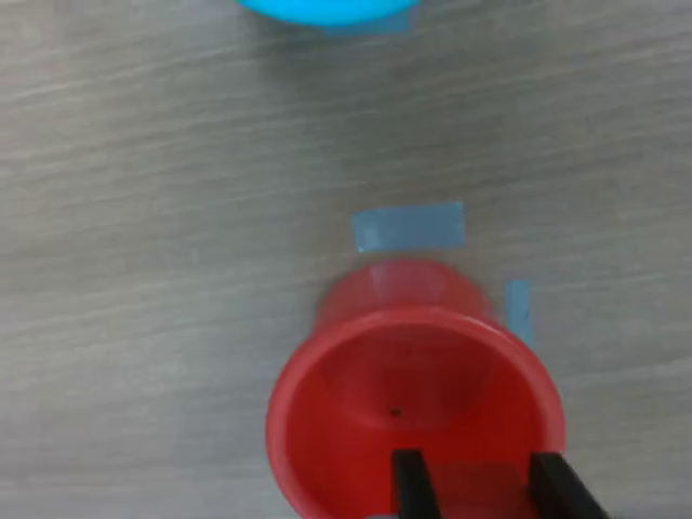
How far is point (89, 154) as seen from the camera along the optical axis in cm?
26.1

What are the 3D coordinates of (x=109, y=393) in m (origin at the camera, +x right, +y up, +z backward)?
(-0.105, -0.059, -0.297)

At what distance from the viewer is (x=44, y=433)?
306 millimetres

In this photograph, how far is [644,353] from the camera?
27.9cm

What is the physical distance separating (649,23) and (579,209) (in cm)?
7.0

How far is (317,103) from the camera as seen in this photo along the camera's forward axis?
251 millimetres

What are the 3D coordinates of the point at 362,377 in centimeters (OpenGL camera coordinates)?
(0.8, -5.0, -28.1)

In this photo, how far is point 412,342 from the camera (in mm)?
276

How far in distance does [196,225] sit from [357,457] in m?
0.113

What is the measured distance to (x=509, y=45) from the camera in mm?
241

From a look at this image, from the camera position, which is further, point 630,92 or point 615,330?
point 615,330

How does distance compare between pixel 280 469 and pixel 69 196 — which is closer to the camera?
pixel 280 469

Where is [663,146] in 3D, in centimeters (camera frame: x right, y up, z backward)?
(11.9, 4.3, -25.0)

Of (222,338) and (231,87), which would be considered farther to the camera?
(222,338)

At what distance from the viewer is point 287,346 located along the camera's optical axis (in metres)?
0.286

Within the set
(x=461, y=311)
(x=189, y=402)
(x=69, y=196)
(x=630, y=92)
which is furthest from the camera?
(x=189, y=402)

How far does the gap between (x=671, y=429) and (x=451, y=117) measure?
0.552 ft

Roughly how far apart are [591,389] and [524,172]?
10.1 cm

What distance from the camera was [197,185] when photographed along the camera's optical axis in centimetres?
26.3

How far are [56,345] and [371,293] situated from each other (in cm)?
15.1

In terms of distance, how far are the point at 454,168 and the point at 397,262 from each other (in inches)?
1.70

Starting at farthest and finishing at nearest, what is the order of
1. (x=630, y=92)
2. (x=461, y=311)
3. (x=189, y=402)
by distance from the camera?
(x=189, y=402), (x=630, y=92), (x=461, y=311)

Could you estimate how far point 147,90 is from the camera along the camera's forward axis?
0.252m
